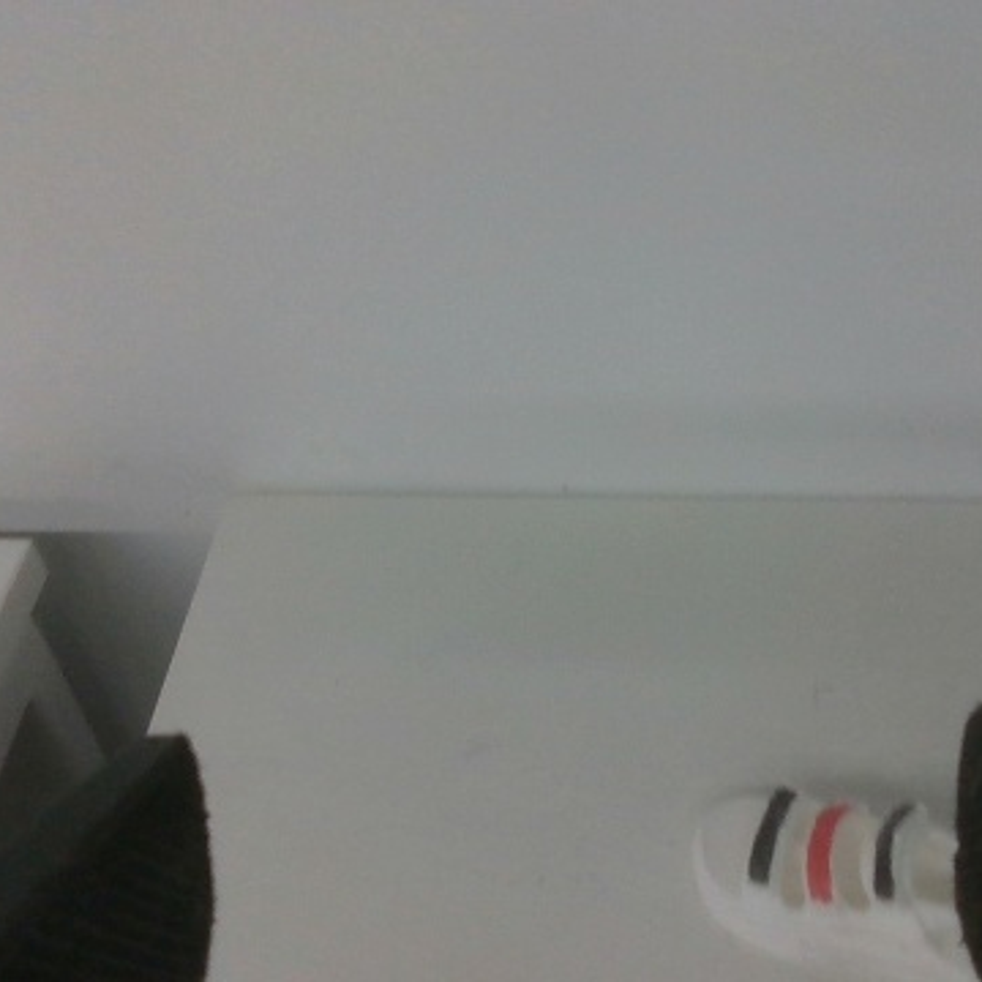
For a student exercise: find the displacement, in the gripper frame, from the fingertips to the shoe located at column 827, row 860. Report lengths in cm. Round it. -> right 10, then down 22, then forward 27
